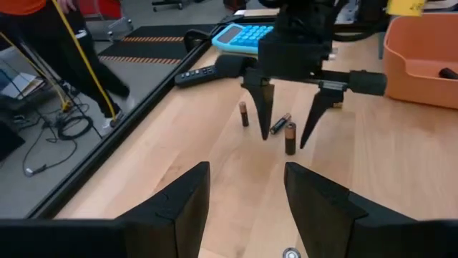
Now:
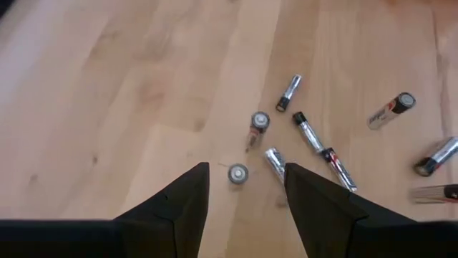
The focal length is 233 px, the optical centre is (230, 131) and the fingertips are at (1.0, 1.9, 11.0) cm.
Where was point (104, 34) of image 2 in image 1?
[173, 166]
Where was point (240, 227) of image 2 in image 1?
out of view
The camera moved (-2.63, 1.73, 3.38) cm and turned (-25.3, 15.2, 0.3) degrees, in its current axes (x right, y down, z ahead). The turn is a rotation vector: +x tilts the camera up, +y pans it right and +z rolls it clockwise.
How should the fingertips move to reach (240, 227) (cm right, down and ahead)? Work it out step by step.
Same point in image 1: out of view, so can't triangulate
Estimated depth ~ 18.2 cm
Right of the camera = (x - centre x) * depth / focal length = (240 - 230) * 18.2 / 233 = 0.8 cm
Down from the camera = (y - centre y) * depth / focal length = (227 - 131) * 18.2 / 233 = 7.5 cm
From the fingertips = (right, down, depth) - fingertips = (0.8, 7.5, 18.2) - (1.0, 1.9, 11.0) = (-0.2, 5.6, 7.2) cm
If I closed now, would that point be between the fingertips? no
